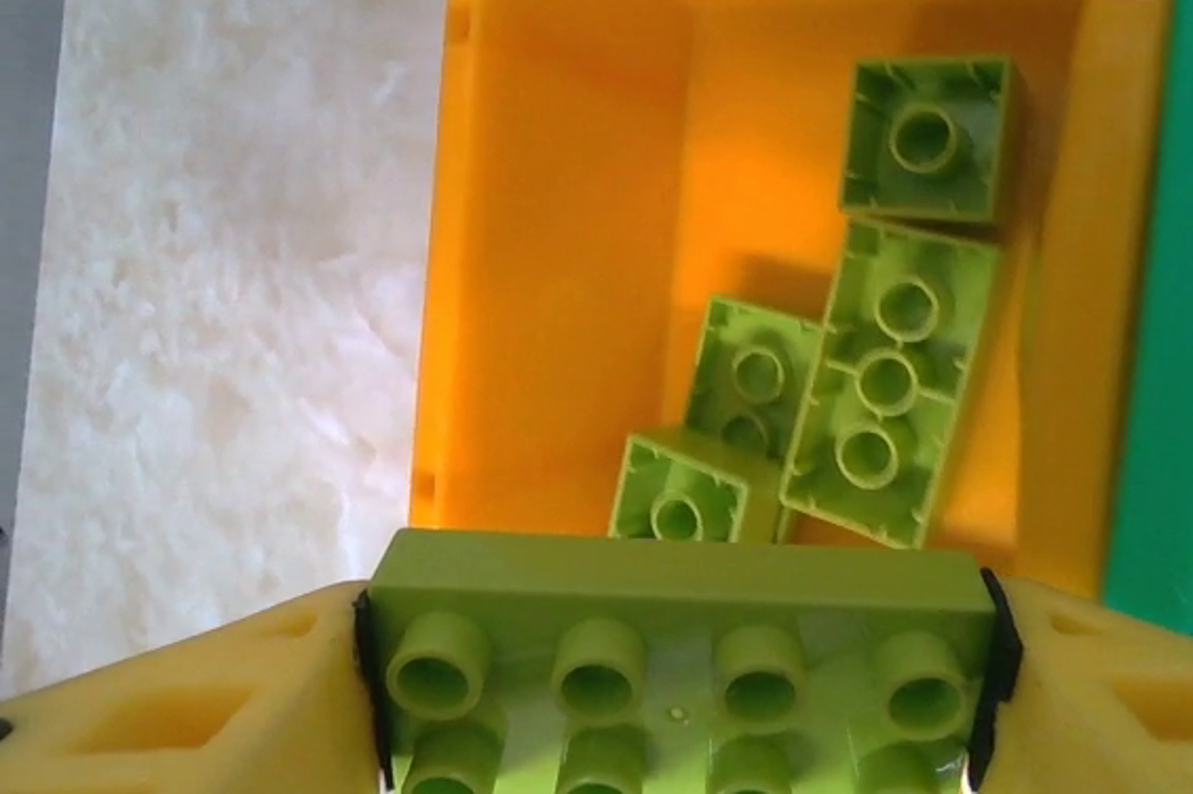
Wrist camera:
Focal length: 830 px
Q1. Suppose you skip the lime green lego seen at (571, 674) except when it is nearer the camera than the lime green brick seen at (936, 121). Do you skip the lime green lego seen at (571, 674)?
A1. No

Q2. Knock the lime green brick seen at (936, 121) into the lime green lego seen at (571, 674): which way does the lime green lego seen at (571, 674) go on camera, right or left?
A2. Left

Q3. Reading the scene left to right like a line of text, which comes first, the lime green lego seen at (571, 674) or the lime green brick seen at (936, 121)?
A3. The lime green lego

